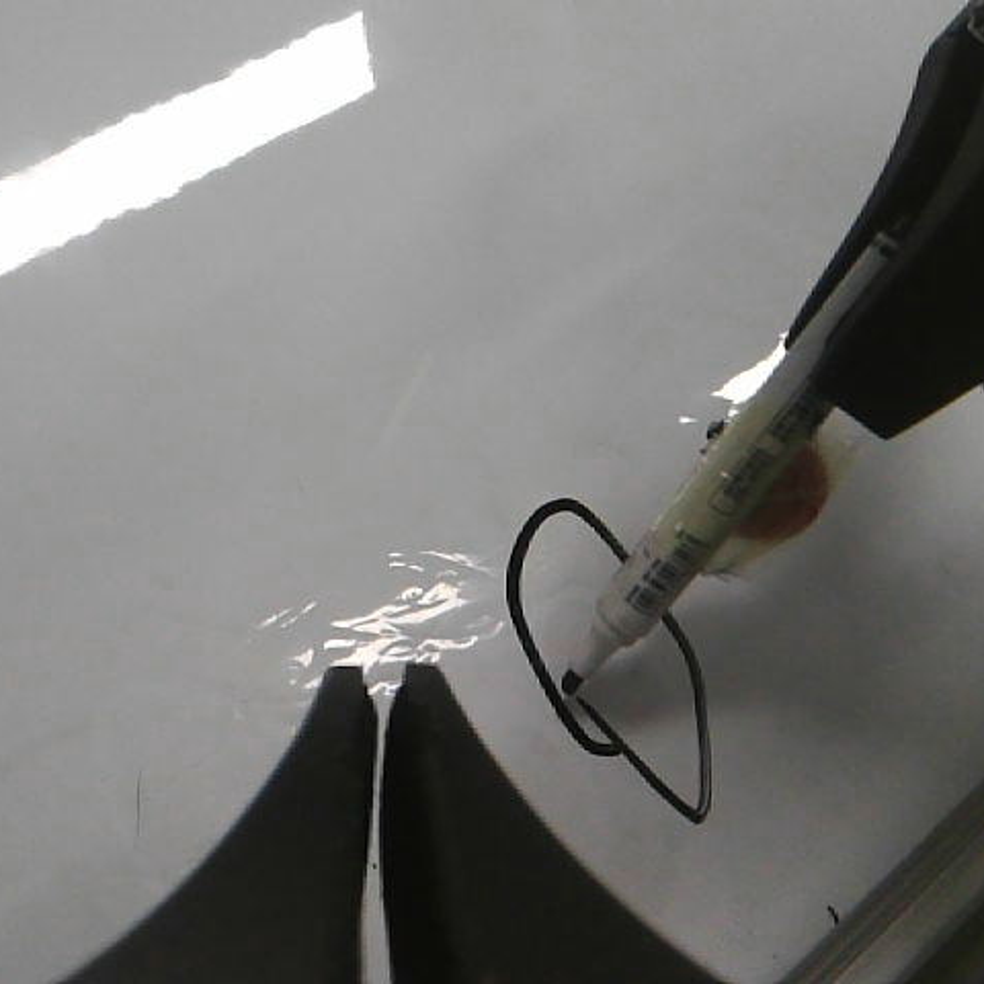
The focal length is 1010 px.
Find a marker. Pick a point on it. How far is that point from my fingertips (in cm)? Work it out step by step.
Where the fingertips would meet: at (376, 738), depth ≈ 11.6 cm
Marker: at (782, 415), depth ≈ 21.5 cm
Ahead = object depth − fingertip depth = 21.5 − 11.6 = 9.9 cm
Right of the fingertips ≈ 8.5 cm
Down from the fingertips ≈ -4.1 cm
Total distance = √(ahead² + right² + down²) = √(9.9² + 8.5² + (-4.1)²) = 13.7 cm
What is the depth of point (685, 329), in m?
0.309
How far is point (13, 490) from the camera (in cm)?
25.5
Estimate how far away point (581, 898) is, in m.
0.070
